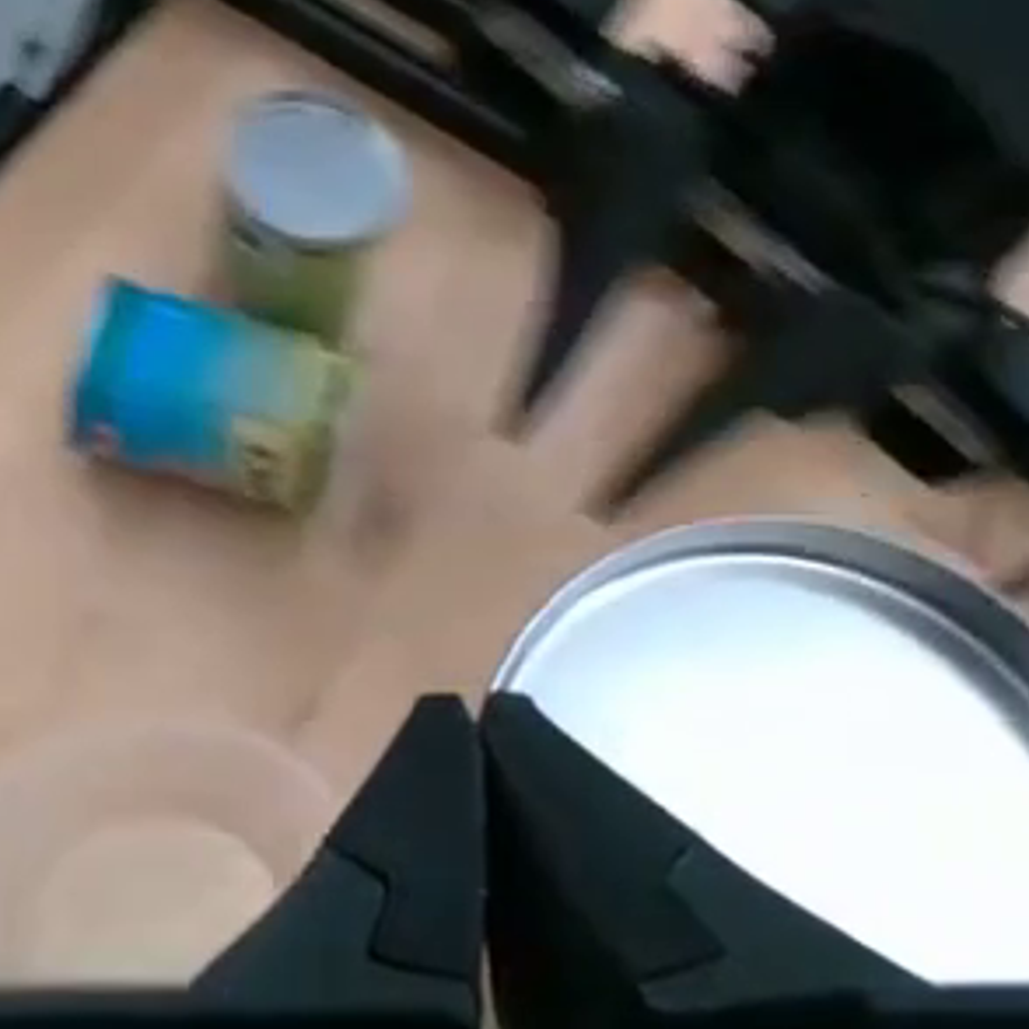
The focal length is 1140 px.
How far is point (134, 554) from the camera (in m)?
0.439
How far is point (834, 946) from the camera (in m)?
0.061
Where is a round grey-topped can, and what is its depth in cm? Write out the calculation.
Pixel: (313, 162)
Endpoints: (270, 318), (342, 102)
Size in pixels = √((342 - 270)² + (318 - 102)²) = 228 px
Physical size ≈ 8.2 cm
Distance from the camera = focal length × physical size / size in pixels = 1140 × 8.2 / 228 = 41.0 cm
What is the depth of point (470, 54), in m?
0.545
